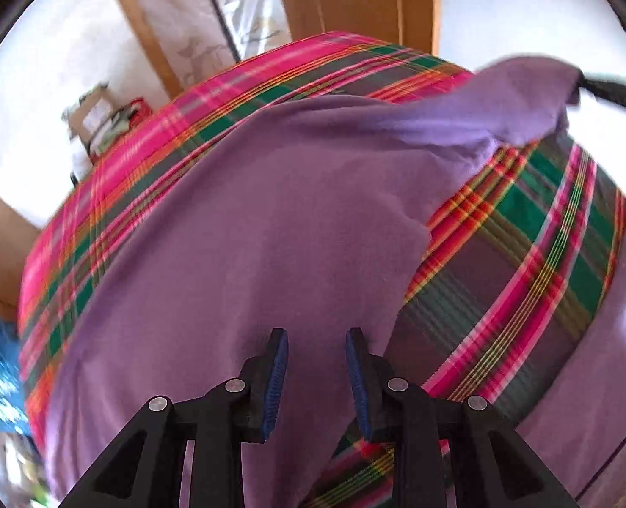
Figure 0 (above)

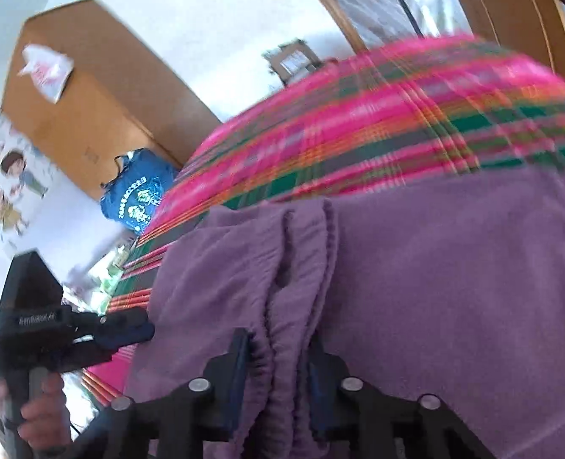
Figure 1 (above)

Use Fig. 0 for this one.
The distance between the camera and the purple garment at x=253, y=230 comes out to 6 inches.
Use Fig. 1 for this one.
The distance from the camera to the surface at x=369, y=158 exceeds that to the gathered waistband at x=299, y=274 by 3 inches.
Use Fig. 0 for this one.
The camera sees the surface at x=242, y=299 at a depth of 5 inches.
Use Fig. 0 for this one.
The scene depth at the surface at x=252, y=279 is 6 inches.
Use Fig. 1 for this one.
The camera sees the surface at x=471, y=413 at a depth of 2 inches.
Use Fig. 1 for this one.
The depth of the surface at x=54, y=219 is 46 inches.
